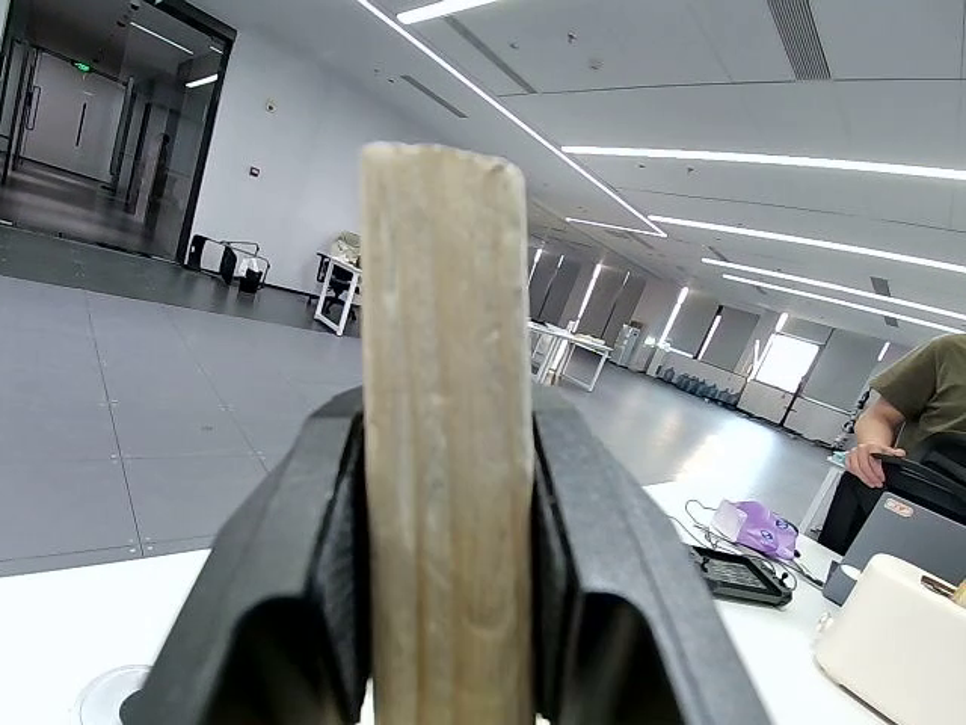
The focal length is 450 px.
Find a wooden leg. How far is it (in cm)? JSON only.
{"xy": [444, 210], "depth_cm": 6.5}
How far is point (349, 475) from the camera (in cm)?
6.4
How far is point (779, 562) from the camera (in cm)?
95.8
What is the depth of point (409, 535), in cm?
6.4
